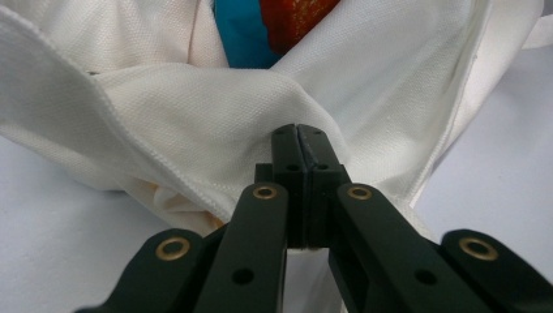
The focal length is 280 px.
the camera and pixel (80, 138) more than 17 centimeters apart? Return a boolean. false
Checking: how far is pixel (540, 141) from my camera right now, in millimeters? 190 millimeters
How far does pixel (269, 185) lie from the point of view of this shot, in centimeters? 8.1 centimeters
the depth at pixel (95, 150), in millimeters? 86 millimeters
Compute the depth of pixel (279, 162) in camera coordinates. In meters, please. 0.088 meters
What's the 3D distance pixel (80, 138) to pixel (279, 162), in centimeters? 6.0 centimeters
